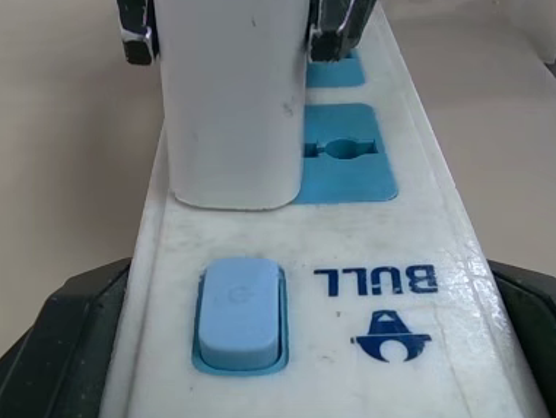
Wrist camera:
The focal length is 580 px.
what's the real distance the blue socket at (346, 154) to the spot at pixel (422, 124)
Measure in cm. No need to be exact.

2

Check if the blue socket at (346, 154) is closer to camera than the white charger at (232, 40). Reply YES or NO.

NO

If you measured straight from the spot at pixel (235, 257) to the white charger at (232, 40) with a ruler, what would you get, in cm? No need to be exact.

3

